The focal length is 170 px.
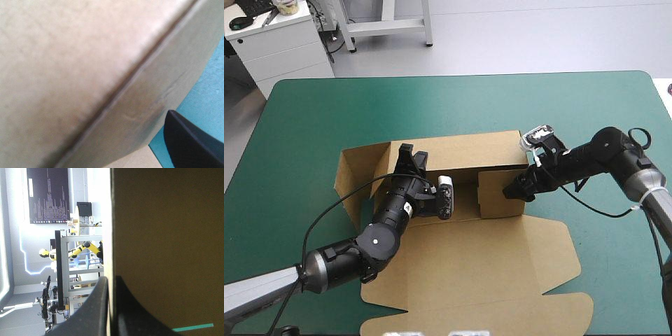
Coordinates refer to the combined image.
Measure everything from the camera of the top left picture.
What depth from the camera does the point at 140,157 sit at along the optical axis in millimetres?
207

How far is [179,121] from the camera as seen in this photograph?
0.329ft

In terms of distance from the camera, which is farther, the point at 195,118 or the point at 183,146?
the point at 195,118

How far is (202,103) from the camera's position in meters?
0.199

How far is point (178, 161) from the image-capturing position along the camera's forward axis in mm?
100

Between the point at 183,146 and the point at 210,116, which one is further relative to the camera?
the point at 210,116

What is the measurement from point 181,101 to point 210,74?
4.5 centimetres

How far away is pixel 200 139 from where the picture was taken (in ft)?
0.271

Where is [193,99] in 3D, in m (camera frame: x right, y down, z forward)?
(0.096, 0.027, 0.202)

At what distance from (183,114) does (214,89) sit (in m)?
0.045

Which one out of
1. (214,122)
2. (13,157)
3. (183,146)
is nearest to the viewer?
(13,157)

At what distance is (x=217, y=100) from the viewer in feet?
0.638

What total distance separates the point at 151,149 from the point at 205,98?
87 mm

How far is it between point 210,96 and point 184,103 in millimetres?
29

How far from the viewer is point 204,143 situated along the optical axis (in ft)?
0.259

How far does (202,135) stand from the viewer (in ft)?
0.283

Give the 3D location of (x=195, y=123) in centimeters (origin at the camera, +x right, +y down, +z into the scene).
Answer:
(9.5, 5.3, 19.7)
